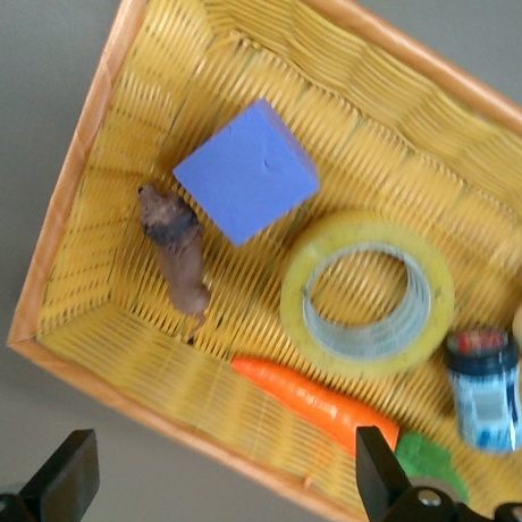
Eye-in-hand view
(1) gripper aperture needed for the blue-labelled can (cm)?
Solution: 4.3
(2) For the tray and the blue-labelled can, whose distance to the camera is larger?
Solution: blue-labelled can
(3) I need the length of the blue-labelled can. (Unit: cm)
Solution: 8.9
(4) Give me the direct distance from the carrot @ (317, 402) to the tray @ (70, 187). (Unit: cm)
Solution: 23.3
